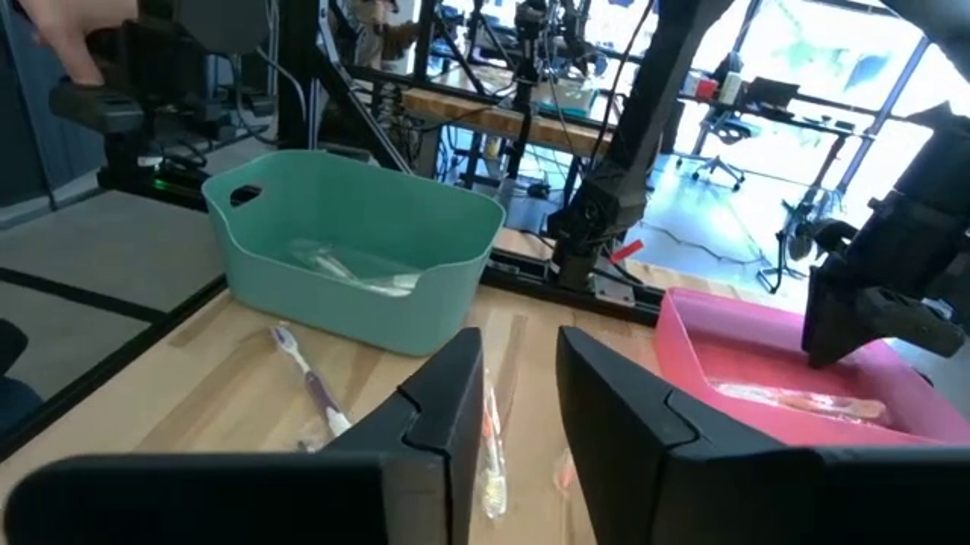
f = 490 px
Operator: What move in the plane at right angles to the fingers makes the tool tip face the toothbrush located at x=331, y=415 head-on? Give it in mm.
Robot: 132 mm to the left, 194 mm down
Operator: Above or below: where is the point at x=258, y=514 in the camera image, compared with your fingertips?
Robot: Below
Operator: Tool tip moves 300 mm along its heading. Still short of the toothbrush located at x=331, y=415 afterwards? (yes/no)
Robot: No
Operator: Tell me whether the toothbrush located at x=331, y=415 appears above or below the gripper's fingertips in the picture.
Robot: Below
